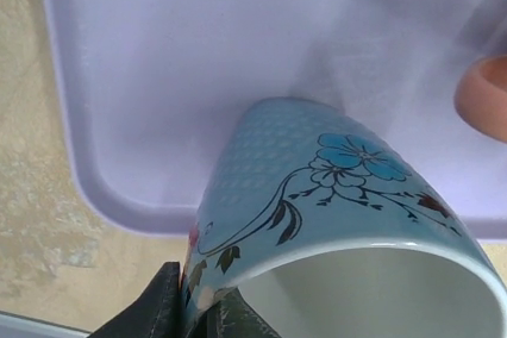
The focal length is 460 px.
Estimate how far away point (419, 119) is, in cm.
19.4
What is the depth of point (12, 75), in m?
0.179
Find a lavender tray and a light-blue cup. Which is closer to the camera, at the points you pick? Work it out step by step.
Lavender tray: at (191, 13), depth ≈ 16.5 cm
Light-blue cup: at (337, 242), depth ≈ 9.3 cm
Depths: 9.3 < 16.5
Closer to the camera: light-blue cup
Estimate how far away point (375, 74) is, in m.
0.181
